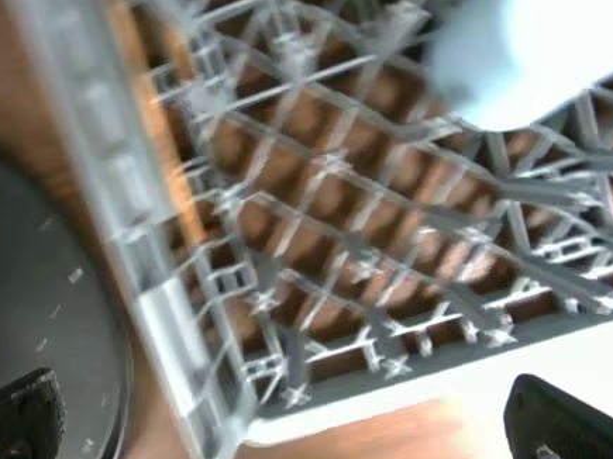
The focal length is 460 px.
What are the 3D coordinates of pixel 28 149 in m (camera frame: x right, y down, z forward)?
(-0.192, -0.055, 0.303)

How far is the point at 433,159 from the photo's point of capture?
30.3 cm

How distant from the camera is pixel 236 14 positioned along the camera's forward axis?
27.9 centimetres

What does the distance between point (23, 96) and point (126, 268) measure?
0.17 metres

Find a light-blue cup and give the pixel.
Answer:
[550, 33]

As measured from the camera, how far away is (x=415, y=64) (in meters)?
0.28

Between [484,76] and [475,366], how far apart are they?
0.603 ft

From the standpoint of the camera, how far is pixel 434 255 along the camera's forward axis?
31.4 centimetres

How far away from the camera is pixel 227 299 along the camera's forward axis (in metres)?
0.31

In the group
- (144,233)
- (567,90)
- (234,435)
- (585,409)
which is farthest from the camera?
(234,435)

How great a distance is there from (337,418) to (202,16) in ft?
0.89

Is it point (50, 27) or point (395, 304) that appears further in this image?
point (395, 304)

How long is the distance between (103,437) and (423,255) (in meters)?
0.27

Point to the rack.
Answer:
[183, 258]

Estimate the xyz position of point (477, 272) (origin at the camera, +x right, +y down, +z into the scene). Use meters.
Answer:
(0.114, 0.029, 0.315)

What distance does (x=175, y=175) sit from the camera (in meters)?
0.28

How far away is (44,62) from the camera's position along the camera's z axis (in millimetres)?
200

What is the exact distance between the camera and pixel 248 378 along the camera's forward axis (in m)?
0.31

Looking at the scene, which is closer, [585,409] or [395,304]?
[585,409]
